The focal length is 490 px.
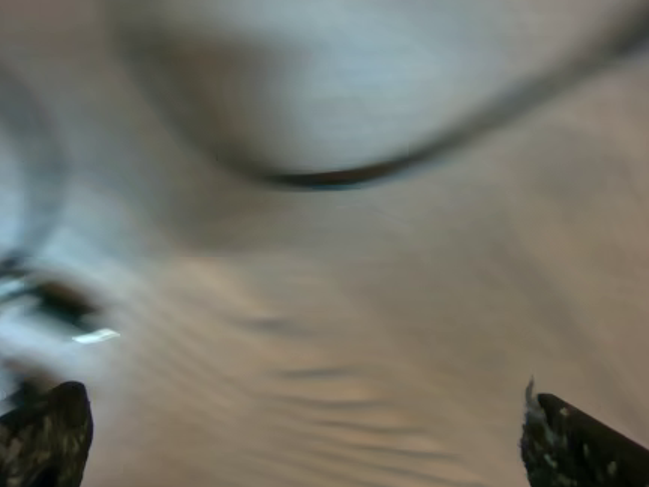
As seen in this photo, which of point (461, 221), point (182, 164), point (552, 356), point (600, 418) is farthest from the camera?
point (600, 418)

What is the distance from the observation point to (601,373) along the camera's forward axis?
0.231m

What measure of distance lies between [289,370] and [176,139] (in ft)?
0.334

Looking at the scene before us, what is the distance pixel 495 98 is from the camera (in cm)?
15.4

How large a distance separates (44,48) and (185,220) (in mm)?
61

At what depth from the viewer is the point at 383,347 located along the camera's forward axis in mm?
199

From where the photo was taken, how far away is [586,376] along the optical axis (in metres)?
0.230

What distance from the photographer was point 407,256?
17.8cm

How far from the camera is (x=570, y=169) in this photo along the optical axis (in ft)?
0.564

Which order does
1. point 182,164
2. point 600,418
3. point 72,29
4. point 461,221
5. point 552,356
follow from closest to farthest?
point 72,29 < point 182,164 < point 461,221 < point 552,356 < point 600,418

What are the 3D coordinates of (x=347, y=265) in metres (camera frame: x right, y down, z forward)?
(0.008, 0.008, 0.176)

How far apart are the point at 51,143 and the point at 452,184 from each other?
0.126 m

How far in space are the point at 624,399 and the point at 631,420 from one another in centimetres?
2.0

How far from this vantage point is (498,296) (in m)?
0.196

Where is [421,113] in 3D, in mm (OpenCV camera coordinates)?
(30, -40, 152)

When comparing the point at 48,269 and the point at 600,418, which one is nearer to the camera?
the point at 48,269

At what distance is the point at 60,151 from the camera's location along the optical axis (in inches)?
5.49

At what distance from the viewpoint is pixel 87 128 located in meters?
0.138

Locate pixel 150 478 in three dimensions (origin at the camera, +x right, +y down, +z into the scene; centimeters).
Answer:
(-7.7, 10.4, 21.5)

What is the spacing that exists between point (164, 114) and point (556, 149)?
0.420ft

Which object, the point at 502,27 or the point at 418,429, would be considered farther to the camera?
the point at 418,429

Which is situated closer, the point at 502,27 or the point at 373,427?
the point at 502,27

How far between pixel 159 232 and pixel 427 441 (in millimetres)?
161
